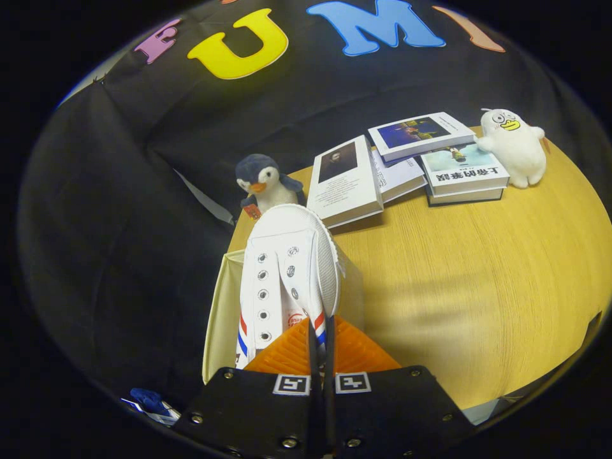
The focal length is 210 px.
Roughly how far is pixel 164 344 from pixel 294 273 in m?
0.857

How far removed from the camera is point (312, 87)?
0.519m

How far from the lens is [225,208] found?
3.488 feet

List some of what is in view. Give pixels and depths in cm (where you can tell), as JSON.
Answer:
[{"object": "plush penguin", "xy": [261, 182], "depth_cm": 44.6}, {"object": "white plush duck", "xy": [513, 146]}, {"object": "white canvas shoe", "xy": [288, 274], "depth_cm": 15.2}, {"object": "round wooden table", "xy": [481, 287], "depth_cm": 23.3}, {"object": "storage box", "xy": [223, 319], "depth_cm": 28.5}]

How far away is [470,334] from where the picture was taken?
0.665 feet

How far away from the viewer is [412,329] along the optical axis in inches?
10.62

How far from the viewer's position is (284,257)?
16.2 cm

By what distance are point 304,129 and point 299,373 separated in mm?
761

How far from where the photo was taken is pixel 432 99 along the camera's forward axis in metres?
0.453

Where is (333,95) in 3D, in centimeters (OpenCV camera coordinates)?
(7.6, -49.5, 53.8)

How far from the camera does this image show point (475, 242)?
27.9 cm

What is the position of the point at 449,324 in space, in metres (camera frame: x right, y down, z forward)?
(0.220, 0.169, 0.236)

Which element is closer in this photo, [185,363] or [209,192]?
[185,363]

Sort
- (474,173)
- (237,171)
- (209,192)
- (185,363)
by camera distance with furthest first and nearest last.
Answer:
(209,192) > (185,363) > (237,171) > (474,173)

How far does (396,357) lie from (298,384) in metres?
0.296

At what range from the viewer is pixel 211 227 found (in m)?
0.953

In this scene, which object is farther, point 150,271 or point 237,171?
point 150,271

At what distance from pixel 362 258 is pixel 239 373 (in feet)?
1.185
